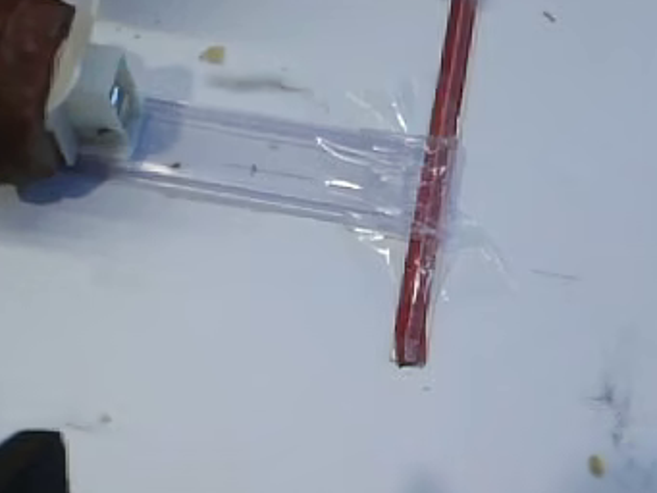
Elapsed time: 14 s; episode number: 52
Find the distance between the long red strip located at x=451, y=81 and the camera. Report lengths in inches. Roughly is fine.
~14 inches
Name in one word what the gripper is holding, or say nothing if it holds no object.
Nothing
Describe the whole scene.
A long, thin red strip lies on a pale surface, with a clear plastic piece crossing it and what looks like shiny transparent tape or film around the crossing. The clear piece leads to a whitish part beside something brown at the left edge. A few small specks and marks are scattered over the surface, and a dark object shows in the bottom left corner.
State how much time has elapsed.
14 seconds
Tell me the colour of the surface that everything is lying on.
The surface is white with a slight bluish tint.
